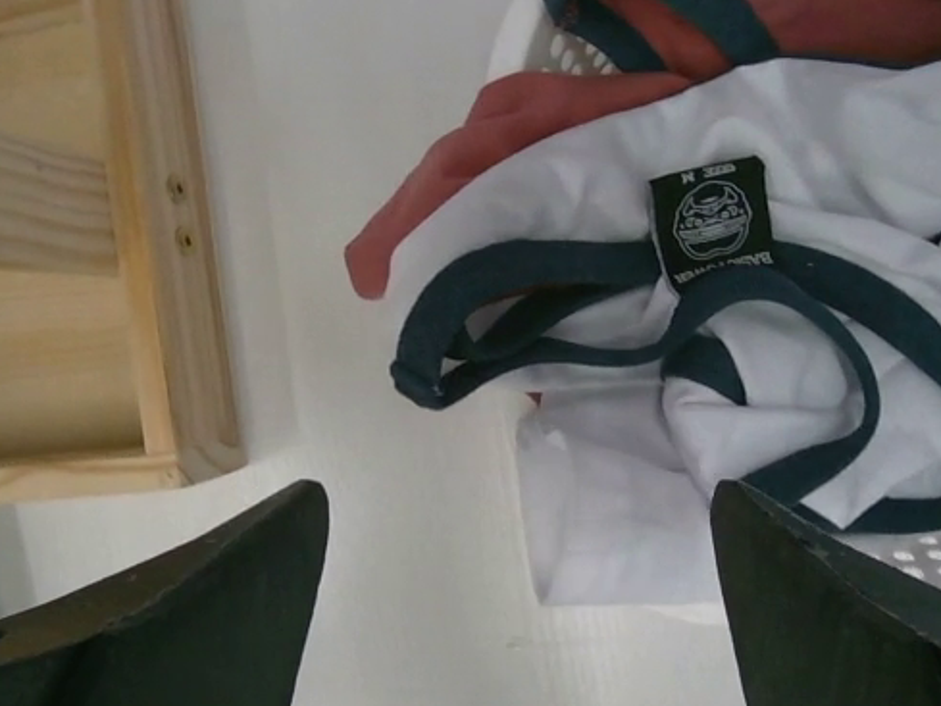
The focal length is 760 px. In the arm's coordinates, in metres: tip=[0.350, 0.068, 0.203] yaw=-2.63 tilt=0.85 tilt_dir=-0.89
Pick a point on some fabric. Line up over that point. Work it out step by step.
Fabric: at (893, 379)
Going straight down, the gripper lands at: (573, 440)
Gap right in the image: about 0.105 m
Gap up in the image: about 0.019 m
Image right, in the arm's axes = (cos(yaw), sin(yaw)) = (cos(-2.63), sin(-2.63)) = (-0.872, -0.490)
Image up, in the arm's axes = (-sin(yaw), cos(yaw)) = (0.490, -0.872)
Move = gap right * image right + gap up * image up = 0.105 * (-0.872, -0.490) + 0.019 * (0.490, -0.872) = (-0.082, -0.068) m
Goal = tip + move = (0.350, 0.068) + (-0.082, -0.068) = (0.268, 0.000) m
Length of the move = sqrt((-0.082)^2 + (-0.068)^2) = 0.107 m
Lined up before the move (within 0.02 m)? 0.107 >= 0.02, so no
